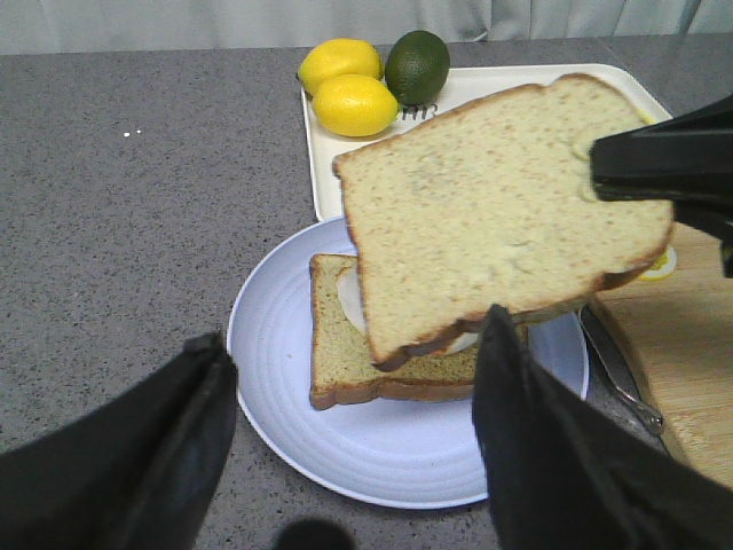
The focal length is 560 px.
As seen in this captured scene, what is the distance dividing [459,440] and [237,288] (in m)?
0.191

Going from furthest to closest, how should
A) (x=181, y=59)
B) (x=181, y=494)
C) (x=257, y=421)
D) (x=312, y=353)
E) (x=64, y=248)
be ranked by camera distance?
(x=181, y=59) > (x=64, y=248) > (x=312, y=353) > (x=257, y=421) > (x=181, y=494)

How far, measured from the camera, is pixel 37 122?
0.561m

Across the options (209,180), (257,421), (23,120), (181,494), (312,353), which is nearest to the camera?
(181,494)

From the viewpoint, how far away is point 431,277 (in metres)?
0.243

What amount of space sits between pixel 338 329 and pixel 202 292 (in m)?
0.115

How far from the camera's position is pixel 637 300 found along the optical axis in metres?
0.397

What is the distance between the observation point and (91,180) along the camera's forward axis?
1.632 feet

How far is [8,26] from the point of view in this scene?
632mm

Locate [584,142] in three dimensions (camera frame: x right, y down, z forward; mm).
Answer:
(96, -47, 251)

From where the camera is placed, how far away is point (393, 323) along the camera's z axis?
237 millimetres

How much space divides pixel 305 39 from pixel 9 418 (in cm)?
53.1

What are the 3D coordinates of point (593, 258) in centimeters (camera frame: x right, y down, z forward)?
(9.0, 0.4, 22.4)

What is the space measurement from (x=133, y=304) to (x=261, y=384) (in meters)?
0.125

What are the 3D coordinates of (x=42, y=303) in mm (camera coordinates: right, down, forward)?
(-228, 38, 398)

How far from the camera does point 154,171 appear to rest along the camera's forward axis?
1.674 ft

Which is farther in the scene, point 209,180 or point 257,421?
point 209,180

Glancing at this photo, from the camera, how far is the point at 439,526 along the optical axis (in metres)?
0.303

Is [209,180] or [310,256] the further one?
[209,180]

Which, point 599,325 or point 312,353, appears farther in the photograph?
point 599,325

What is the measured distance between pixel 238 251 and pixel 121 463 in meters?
0.378

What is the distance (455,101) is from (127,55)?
0.386 m

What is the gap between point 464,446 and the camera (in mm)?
331
